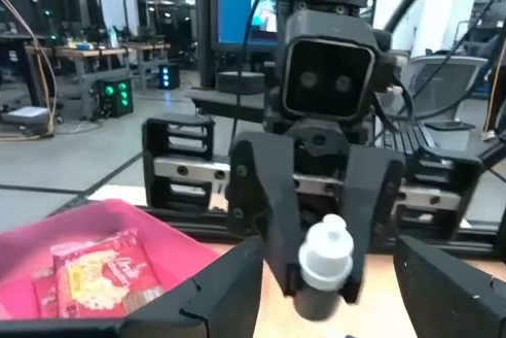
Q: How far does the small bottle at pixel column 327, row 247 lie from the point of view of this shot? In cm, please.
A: 10.6 cm or so.
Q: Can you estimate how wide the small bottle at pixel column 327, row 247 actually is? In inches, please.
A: 0.7 in wide.
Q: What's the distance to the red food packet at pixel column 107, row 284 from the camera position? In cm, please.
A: The depth is 37.8 cm.
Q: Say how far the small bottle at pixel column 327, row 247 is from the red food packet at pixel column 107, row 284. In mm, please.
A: They're about 365 mm apart.
